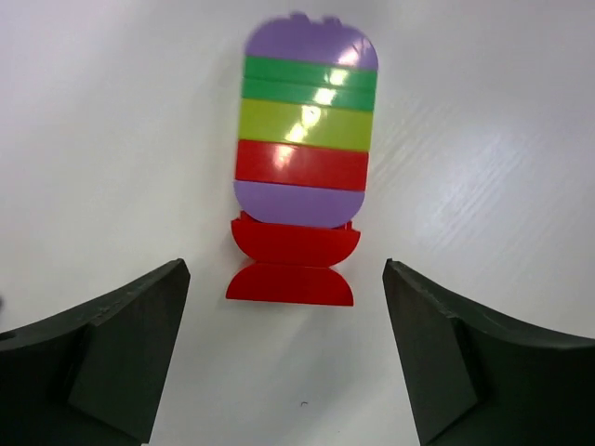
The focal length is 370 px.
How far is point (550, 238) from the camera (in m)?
0.22
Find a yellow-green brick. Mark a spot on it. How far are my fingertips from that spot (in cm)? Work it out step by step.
Where the fingertips would meet: at (284, 269), depth: about 14.9 cm
Yellow-green brick: at (270, 121), depth: about 17.5 cm
Ahead = object depth - fingertip depth = 17.5 - 14.9 = 2.6 cm
Right of the fingertips: about -0.8 cm
Down from the fingertips: about -6.8 cm
Total distance = sqrt(ahead^2 + right^2 + down^2) = sqrt(2.6^2 + (-0.8)^2 + (-6.8)^2) = 7.3 cm
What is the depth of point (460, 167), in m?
0.21
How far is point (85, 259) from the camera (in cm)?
20.6
